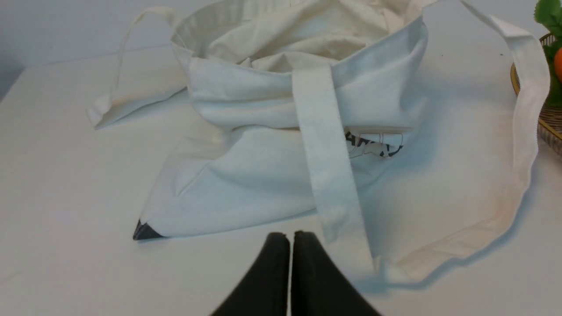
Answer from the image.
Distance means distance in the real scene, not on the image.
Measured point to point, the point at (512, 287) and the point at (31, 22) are 59.6 cm apart.
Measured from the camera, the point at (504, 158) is 32.0 cm away.
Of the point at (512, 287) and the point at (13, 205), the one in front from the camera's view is the point at (512, 287).
